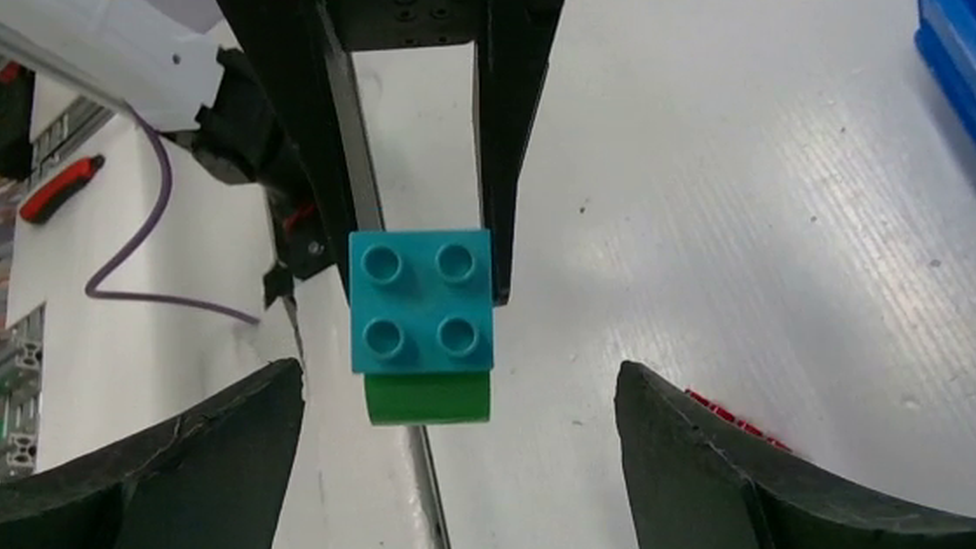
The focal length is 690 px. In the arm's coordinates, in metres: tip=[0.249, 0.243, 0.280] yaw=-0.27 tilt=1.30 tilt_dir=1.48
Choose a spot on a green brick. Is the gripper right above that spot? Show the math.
Green brick: pixel (429, 398)
Going straight down, the gripper lands at: (456, 376)
Error right in the image ≈ -0.016 m
Error up in the image ≈ 0.000 m
Image right, in the arm's axes = (cos(yaw), sin(yaw)) = (cos(-0.27), sin(-0.27)) = (0.964, -0.267)
Image up, in the arm's axes = (-sin(yaw), cos(yaw)) = (0.267, 0.964)
Move = error right × image right + error up × image up = -0.016 × (0.964, -0.267) + 0.000 × (0.267, 0.964) = (-0.015, 0.004) m
New position = tip + move = (0.249, 0.243) + (-0.015, 0.004) = (0.234, 0.247) m
Length of the move = √((-0.015)² + 0.004²) = 0.016 m
Lined up (within 0.02 m)? 0.016 < 0.02, so yes
